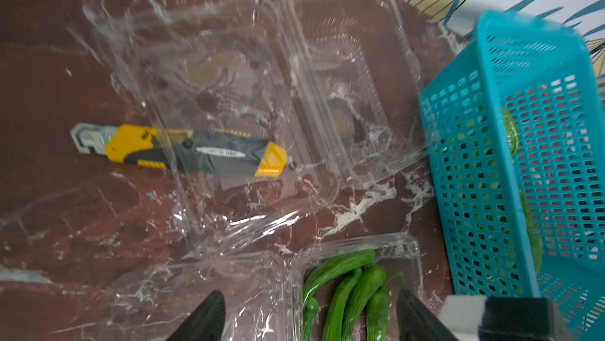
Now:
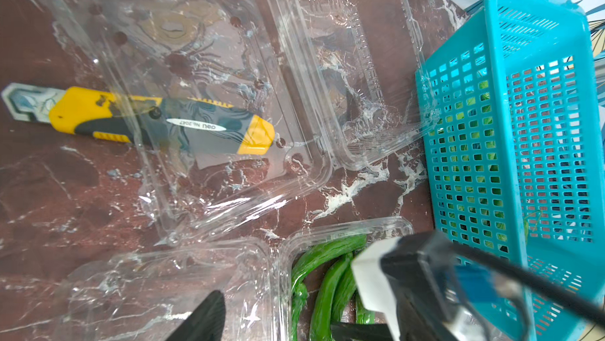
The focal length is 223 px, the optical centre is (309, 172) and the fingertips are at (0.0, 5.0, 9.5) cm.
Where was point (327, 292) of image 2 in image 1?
[338, 306]
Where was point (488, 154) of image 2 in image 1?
[490, 172]
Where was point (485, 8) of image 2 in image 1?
[476, 39]
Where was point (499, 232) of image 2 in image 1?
[507, 249]
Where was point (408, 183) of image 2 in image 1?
[415, 201]
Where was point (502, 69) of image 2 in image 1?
[495, 94]
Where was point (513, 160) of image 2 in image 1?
[515, 178]
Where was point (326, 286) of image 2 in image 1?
[337, 301]
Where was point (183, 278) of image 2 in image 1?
[206, 289]
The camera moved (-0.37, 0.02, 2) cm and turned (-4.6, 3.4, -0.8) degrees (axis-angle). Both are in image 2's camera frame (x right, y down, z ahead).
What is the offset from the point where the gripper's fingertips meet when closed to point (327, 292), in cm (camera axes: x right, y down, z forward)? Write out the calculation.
Same point in image 1: (338, 306)
Lens distortion: small
With the camera's turn undone = (338, 306) rotated by (4.6, -3.4, 0.8) degrees = (322, 282)
Disparity in y = 282 − 292 = -10 px
Pixels from centre = 282 − 172 = 110 px
Depth = (focal length × move down − pixels from centre × move ahead) / disparity = (223 × 0.02 − 110 × 2) / (-10) = (4.46 − 220) / (-10) = -215.54 / (-10) = 21.6 cm
Right of the camera ≈ 1.7 cm
Down from the camera ≈ 10.9 cm
Offset = (right, down, depth) − fingertips = (1.7, 10.9, 21.6) − (0.0, 5.0, 9.5) = (1.7, 5.9, 12.1) cm
Would the fingertips close on that exact spot? no
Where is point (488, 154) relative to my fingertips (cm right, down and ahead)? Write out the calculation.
Same point in image 1: (490, 172)
Lens distortion: small
With the camera's turn undone = (490, 172) rotated by (4.6, -3.4, 0.8) degrees = (470, 157)
Disparity in x = 470 − 488 = -18 px
Pixels from centre = 470 − 309 = 161 px
Depth = (focal length × move right − pixels from centre × move ahead) / disparity = (223 × (-0.37) − 161 × 2) / (-18) = (-82.51 − 322) / (-18) = -404.51 / (-18) = 22.5 cm
Right of the camera = (x − centre x) × depth / focal length = (488 − 309) × 22.5 / 223 = 18.1 cm
Down from the camera = (y − centre y) × depth / focal length = (154 − 172) × 22.5 / 223 = -1.8 cm
Offset = (right, down, depth) − fingertips = (18.1, -1.8, 22.5) − (0.0, 5.0, 9.5) = (18.1, -6.8, 13.0) cm
Would the fingertips close on that exact spot? no
